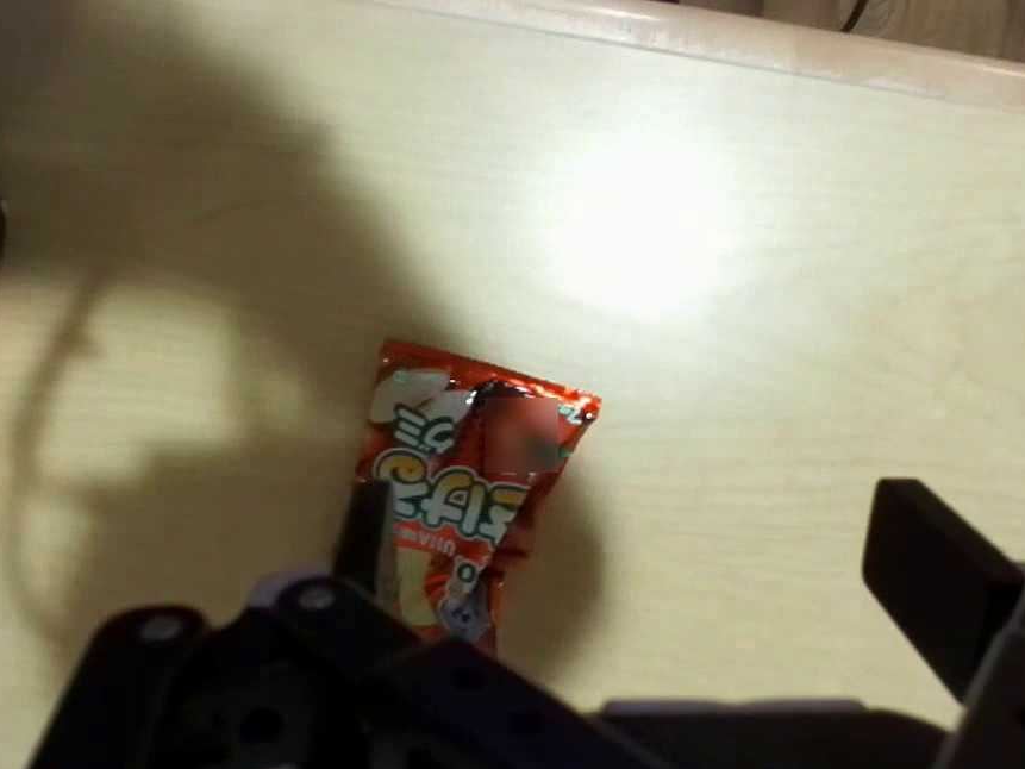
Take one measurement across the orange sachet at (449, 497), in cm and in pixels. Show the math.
Real size: about 8.8 cm
Endpoints: (356, 470), (536, 523)
Apparent size = sqrt((536 - 356)^2 + (523 - 470)^2) = 188 px
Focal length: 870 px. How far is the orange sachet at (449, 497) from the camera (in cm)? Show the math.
Depth = focal length * real size / apparent size = 870 * 8.8 / 188 = 40.7 cm
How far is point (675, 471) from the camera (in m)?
0.41
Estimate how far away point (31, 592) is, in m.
0.42
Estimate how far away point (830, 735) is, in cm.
9.3
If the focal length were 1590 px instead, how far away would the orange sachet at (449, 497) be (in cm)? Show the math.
Depth = focal length * real size / apparent size = 1590 * 8.8 / 188 = 74.4 cm
